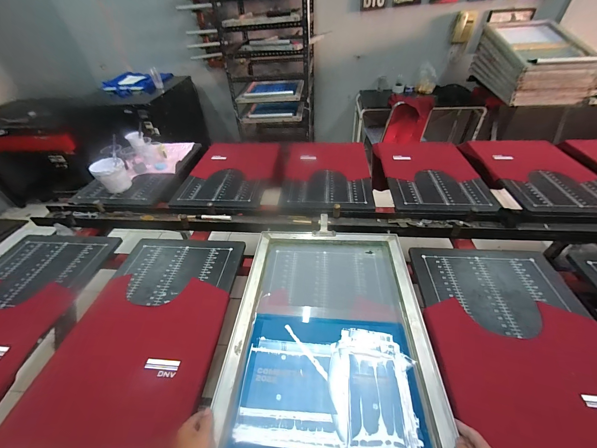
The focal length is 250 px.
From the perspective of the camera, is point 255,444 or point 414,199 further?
point 414,199

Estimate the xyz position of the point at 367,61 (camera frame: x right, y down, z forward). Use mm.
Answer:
(565, -1329, 2066)

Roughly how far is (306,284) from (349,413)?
1.057 feet

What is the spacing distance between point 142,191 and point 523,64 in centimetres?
211.8

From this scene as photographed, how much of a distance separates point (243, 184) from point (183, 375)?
2.603 feet

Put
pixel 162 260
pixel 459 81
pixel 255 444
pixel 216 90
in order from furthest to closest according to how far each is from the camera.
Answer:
1. pixel 216 90
2. pixel 459 81
3. pixel 162 260
4. pixel 255 444

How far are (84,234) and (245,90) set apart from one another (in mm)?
1441

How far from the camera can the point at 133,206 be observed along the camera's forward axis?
105.3 centimetres

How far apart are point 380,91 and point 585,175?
153.1 cm

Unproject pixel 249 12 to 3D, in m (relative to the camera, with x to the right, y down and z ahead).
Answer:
(-0.352, -1.531, 1.832)

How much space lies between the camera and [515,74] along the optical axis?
1.457 m

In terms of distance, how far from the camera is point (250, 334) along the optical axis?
2.072ft

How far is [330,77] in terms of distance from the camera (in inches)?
86.26

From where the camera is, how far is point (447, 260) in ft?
2.568

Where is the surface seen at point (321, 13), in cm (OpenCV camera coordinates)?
(17.2, -156.5, 188.4)

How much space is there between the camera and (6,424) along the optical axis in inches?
20.70

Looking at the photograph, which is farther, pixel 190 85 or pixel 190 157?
pixel 190 85

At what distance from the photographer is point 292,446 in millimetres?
470

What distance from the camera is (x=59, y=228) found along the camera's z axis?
980 mm

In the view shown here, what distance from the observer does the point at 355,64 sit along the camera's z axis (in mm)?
2096

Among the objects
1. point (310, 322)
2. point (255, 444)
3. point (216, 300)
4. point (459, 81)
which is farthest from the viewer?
point (459, 81)

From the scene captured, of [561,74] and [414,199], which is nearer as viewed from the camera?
[414,199]

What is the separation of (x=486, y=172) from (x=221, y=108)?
88.57 inches
